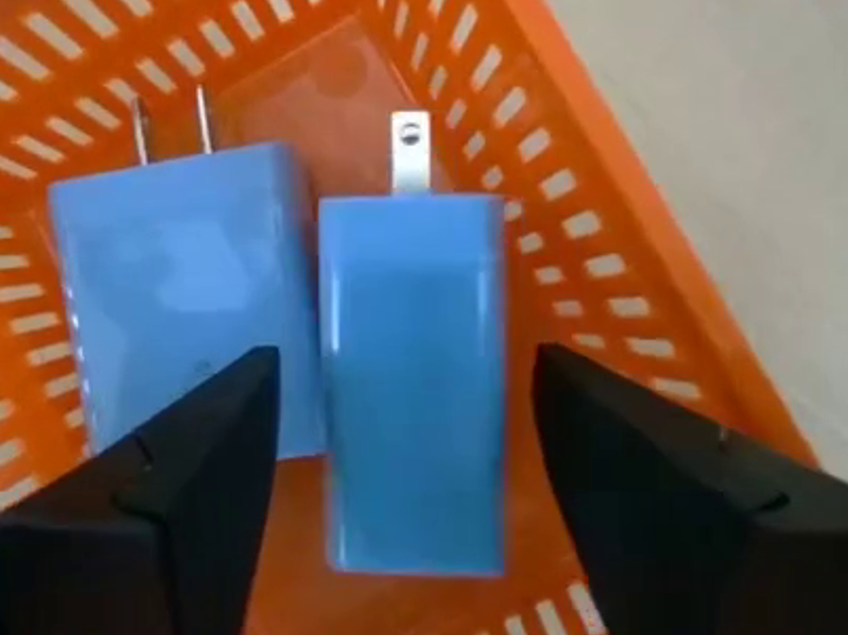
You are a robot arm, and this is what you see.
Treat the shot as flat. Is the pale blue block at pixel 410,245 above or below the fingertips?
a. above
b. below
a.
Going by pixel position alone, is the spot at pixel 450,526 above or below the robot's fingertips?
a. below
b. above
a.
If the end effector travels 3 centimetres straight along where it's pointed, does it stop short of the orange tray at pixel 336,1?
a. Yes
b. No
a.
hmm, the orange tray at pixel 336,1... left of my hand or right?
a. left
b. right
a.
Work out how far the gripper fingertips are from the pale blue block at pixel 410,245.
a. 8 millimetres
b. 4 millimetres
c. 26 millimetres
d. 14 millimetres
c.
